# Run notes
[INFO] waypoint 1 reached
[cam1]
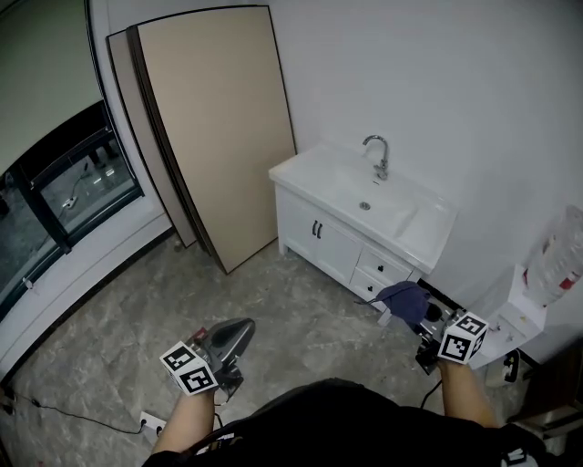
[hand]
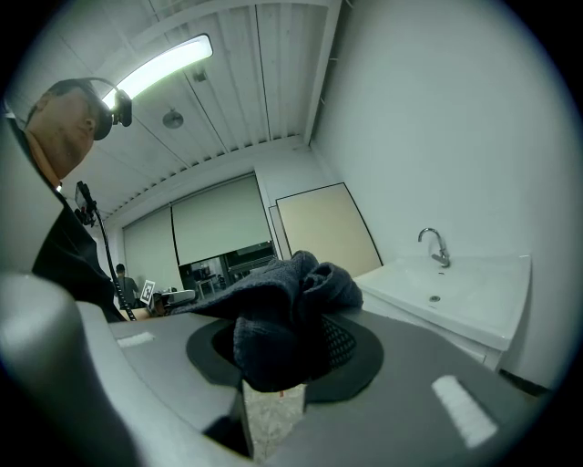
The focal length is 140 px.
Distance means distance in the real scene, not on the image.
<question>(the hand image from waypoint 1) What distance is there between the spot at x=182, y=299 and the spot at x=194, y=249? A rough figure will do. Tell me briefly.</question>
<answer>roughly 2.4 meters</answer>
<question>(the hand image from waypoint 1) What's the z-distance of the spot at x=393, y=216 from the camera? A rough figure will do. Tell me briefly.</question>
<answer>About 1.0 meters from the camera.</answer>
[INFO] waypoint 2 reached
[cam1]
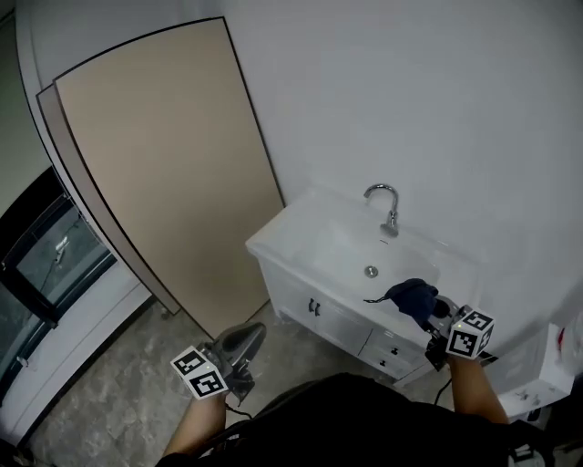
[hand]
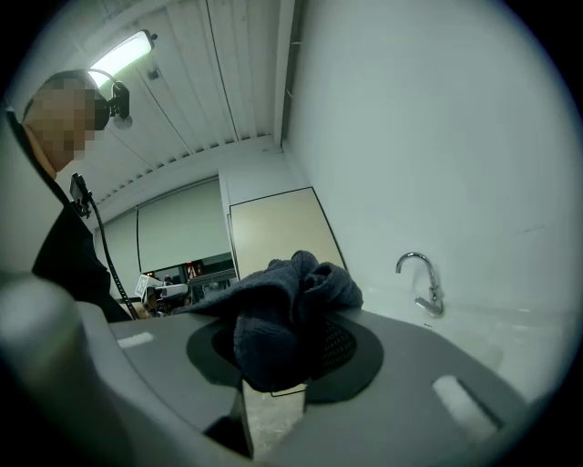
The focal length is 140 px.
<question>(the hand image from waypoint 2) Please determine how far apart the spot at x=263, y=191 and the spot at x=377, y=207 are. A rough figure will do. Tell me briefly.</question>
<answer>1.5 meters</answer>
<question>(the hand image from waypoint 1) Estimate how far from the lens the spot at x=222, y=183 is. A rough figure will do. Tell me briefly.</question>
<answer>2.3 meters from the camera.</answer>
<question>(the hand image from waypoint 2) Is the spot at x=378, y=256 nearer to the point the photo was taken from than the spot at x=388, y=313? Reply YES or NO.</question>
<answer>NO</answer>
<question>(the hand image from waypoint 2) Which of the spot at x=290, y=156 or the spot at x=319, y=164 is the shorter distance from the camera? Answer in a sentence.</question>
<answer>The spot at x=319, y=164 is closest.</answer>
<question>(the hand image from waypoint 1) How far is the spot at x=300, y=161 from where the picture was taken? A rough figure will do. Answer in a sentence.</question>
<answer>I'd estimate 2.2 meters.</answer>
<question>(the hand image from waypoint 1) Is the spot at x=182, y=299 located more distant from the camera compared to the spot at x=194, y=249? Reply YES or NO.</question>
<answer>NO</answer>
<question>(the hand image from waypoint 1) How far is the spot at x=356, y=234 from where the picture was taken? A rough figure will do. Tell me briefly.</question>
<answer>Roughly 1.5 meters.</answer>
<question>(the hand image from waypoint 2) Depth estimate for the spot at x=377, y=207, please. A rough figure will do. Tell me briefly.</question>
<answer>Roughly 0.7 meters.</answer>
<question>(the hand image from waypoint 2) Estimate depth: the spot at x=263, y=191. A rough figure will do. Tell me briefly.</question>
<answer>Roughly 1.8 meters from the viewpoint.</answer>
